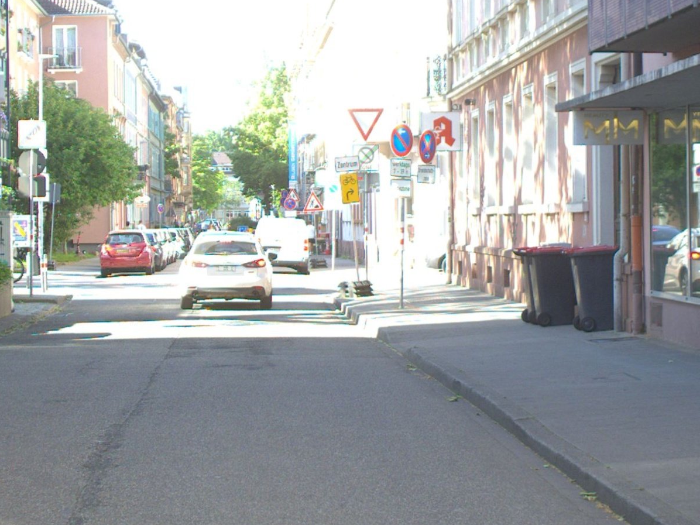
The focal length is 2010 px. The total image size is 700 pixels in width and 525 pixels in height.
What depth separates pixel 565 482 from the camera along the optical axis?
40.5 ft

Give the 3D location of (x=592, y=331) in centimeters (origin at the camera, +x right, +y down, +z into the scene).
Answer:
(307, 87, 2554)

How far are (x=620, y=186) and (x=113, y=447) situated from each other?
14.0 m

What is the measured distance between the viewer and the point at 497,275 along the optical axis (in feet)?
132

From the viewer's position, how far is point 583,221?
2968cm

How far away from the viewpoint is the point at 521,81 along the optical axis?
36.5 m

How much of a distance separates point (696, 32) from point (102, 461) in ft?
27.3

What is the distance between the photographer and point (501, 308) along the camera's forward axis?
33.9 meters

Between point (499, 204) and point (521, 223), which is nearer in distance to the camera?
point (521, 223)

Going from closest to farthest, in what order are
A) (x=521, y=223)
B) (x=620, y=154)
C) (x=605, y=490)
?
1. (x=605, y=490)
2. (x=620, y=154)
3. (x=521, y=223)

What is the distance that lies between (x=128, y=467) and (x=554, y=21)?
20800 millimetres

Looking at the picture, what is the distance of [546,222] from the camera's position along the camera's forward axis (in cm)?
3346

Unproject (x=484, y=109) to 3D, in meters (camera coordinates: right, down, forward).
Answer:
(2.84, -3.21, 42.31)

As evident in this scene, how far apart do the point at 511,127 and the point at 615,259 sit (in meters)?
14.0

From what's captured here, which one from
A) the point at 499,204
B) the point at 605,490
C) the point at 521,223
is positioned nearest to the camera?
the point at 605,490

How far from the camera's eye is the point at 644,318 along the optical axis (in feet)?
80.6

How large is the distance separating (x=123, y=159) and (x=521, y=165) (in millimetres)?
42516

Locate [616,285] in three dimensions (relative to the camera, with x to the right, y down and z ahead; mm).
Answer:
(3326, 285, 25171)

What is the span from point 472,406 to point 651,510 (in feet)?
23.4

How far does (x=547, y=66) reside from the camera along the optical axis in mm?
33140

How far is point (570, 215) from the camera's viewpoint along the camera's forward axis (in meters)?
30.4
